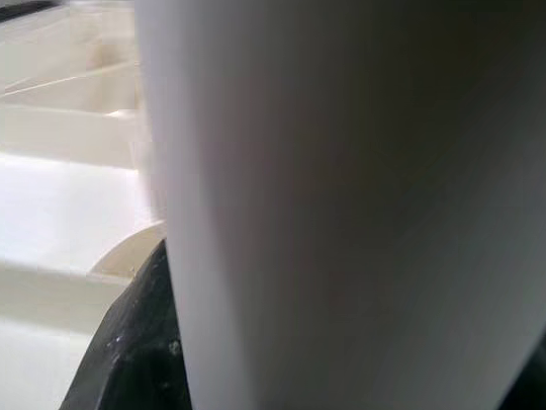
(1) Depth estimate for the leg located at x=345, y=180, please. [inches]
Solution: approx. 1.9 in
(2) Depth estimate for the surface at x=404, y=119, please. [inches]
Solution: approx. 1.8 in
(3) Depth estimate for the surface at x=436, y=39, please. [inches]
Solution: approx. 1.7 in
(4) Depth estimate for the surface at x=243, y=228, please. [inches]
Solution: approx. 2.2 in
